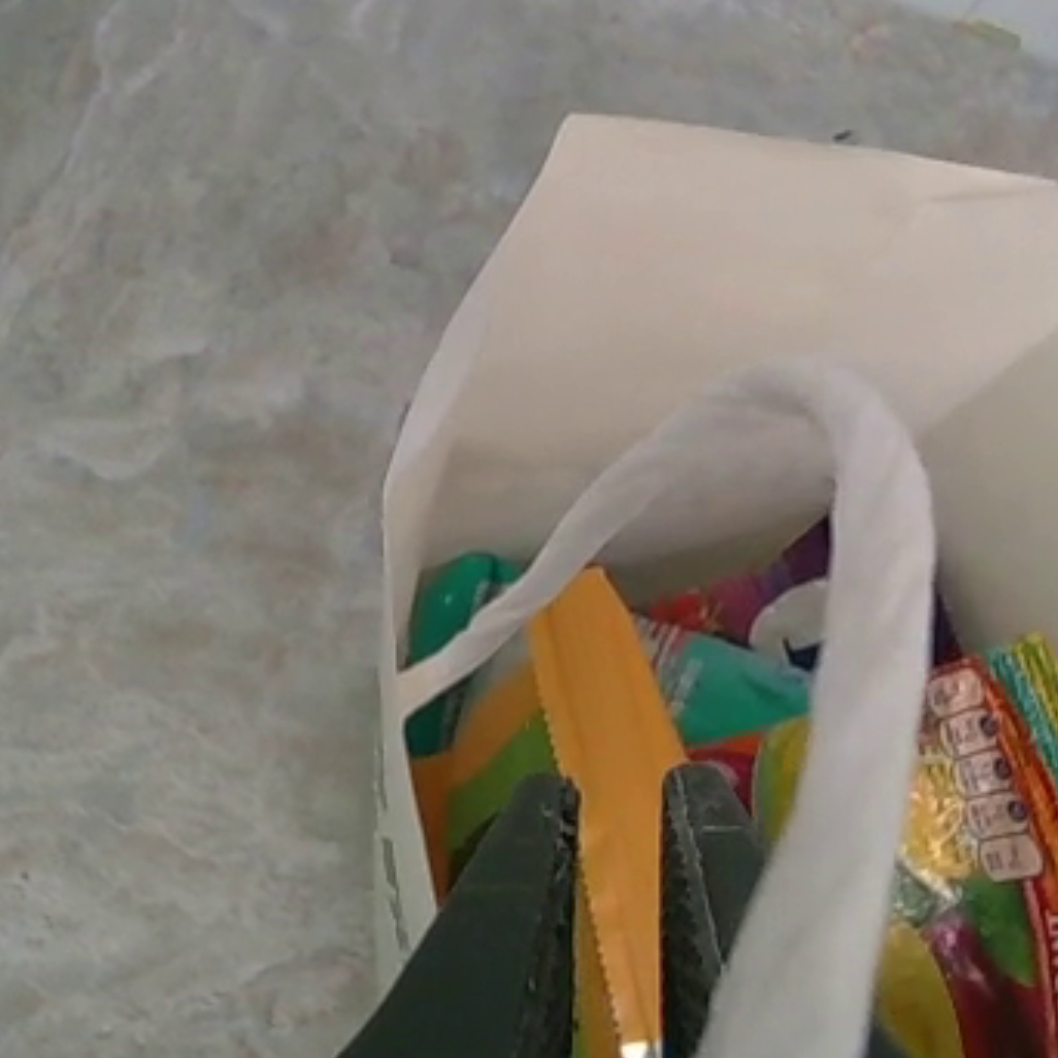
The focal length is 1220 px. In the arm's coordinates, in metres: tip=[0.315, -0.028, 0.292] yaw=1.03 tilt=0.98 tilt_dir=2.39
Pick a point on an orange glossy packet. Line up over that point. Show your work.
Orange glossy packet: at (598, 709)
Going straight down, the gripper lands at: (327, 971)
Error right in the picture ≈ 0.028 m
Error up in the picture ≈ 0.034 m
Picture right, in the arm's axes = (cos(yaw), sin(yaw)) = (cos(1.03), sin(1.03)) = (0.515, 0.857)
Picture up, in the arm's axes = (-sin(yaw), cos(yaw)) = (-0.857, 0.515)
Move = error right × picture right + error up × picture up = 0.028 × (0.515, 0.857) + 0.034 × (-0.857, 0.515) = (-0.015, 0.042) m
Goal = tip + move = (0.315, -0.028) + (-0.015, 0.042) = (0.300, 0.014) m
Length of the move = √((-0.015)² + 0.042²) = 0.045 m
Lined up to begin with (within 0.02 m)? 0.045 ≥ 0.02, so no
